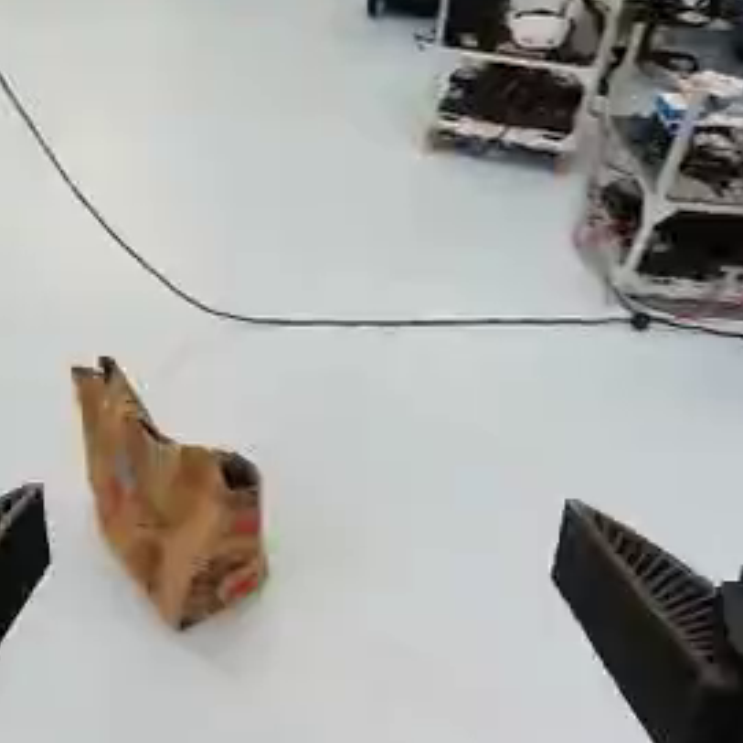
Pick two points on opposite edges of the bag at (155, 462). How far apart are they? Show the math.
Real size ≈ 43.8 cm
Endpoints: (98, 370), (239, 595)
Size in the image = √((239 − 98)² + (595 − 370)²) = 266 px
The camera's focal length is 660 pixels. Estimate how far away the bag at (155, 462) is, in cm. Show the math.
Depth = focal length × real size / size in the image = 660 × 43.8 / 266 = 108.7 cm
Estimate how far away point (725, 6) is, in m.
3.583
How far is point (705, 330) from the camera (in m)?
1.717
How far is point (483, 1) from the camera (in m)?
2.327
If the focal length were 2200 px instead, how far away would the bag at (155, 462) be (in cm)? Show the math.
Depth = focal length × real size / size in the image = 2200 × 43.8 / 266 = 362.3 cm
